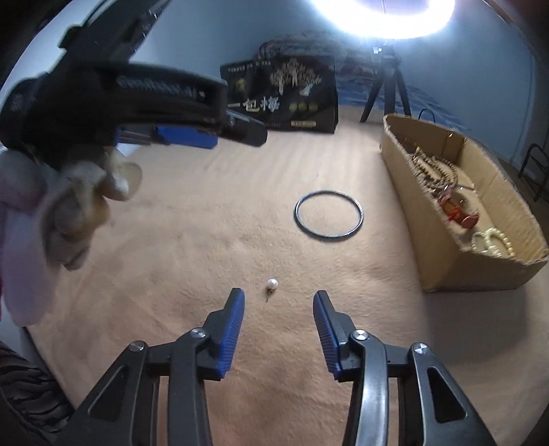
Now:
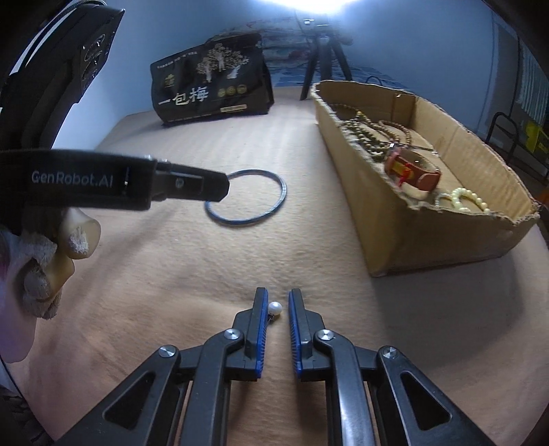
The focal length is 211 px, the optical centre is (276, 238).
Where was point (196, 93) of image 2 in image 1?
[267, 102]
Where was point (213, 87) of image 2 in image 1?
[284, 100]
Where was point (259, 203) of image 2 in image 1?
[341, 223]
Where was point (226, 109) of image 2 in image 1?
[296, 123]
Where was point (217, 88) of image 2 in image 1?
[289, 101]
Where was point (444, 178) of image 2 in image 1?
[481, 218]
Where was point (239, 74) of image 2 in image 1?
[311, 92]
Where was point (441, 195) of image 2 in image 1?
[477, 233]
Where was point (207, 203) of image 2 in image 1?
[296, 216]
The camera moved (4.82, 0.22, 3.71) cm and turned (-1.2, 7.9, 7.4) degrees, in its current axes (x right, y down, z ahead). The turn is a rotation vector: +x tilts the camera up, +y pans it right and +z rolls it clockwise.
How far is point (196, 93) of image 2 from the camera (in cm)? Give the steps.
Match in image 1: (267, 102)
Lens distortion: too large to triangulate
Depth by eye ≈ 30.0 cm
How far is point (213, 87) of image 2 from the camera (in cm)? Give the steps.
Match in image 1: (284, 100)
Lens distortion: too large to triangulate
Depth by eye ≈ 29.1 cm
